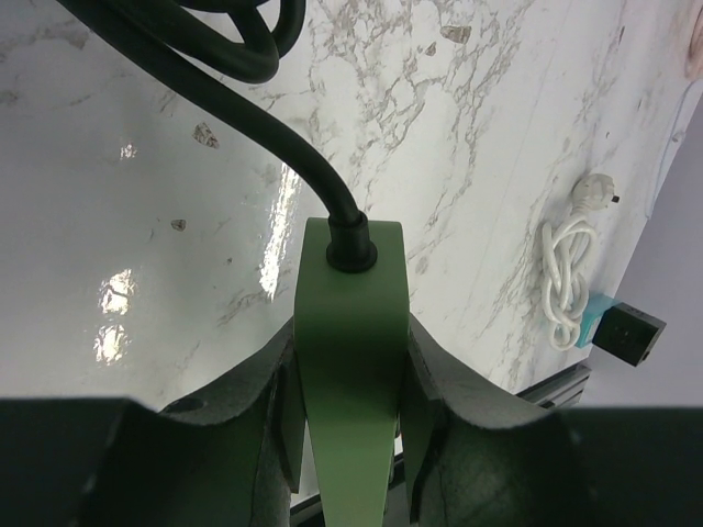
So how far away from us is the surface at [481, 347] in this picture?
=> About 15.7 inches.
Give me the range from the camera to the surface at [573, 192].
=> About 16.4 inches.
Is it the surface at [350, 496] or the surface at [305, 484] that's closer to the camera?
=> The surface at [350, 496].
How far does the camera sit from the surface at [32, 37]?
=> About 4.4 inches.
